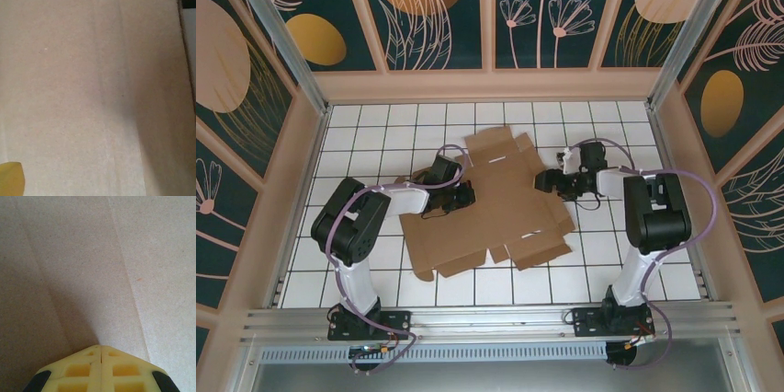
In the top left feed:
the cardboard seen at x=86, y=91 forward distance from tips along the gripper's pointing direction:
2.2 in
